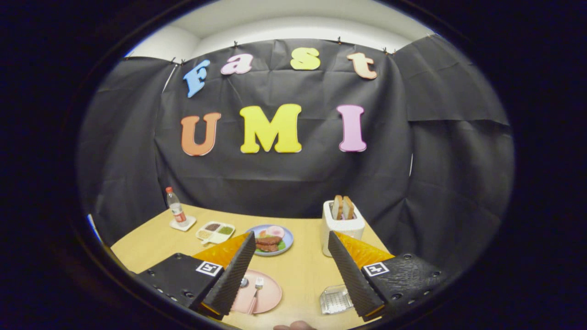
**which of the spot at pixel 299,193 and the spot at pixel 262,250 does the camera see from farther away**
spot at pixel 299,193

**Check whether the distance from the camera to the spot at pixel 352,218 is below 100 centimetres. Reply YES or NO.**
YES

**Estimate the camera's range to the spot at pixel 265,178. Report lengths in centimeters. Leave out the unit.**
80.1

**Distance from camera to the spot at pixel 193,179: does it exceed 30 centimetres? Reply YES or NO.**
YES

**Find the distance between the spot at pixel 299,193 and the spot at pixel 262,250. Report lengths in centimeters. Leave out the unit.**
44.1

